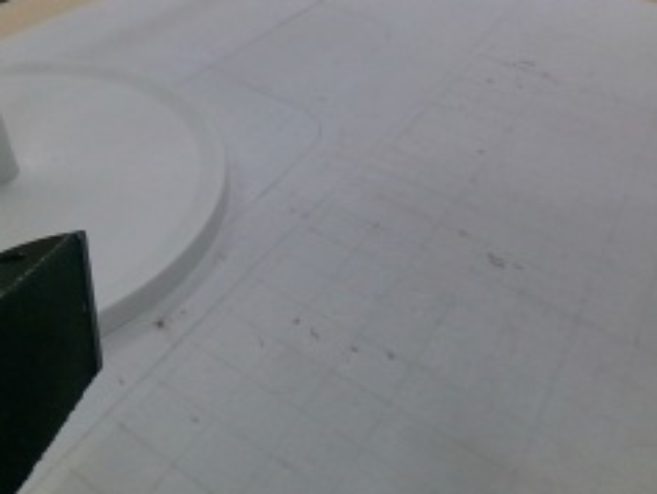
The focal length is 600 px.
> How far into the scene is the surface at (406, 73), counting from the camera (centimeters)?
approximately 39.1 cm
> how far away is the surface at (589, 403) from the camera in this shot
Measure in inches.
approximately 8.8 in
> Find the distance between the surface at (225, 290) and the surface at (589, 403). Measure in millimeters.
approximately 146 mm
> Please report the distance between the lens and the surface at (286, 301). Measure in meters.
approximately 0.247 m
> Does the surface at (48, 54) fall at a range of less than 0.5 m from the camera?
yes
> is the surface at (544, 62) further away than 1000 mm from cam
no
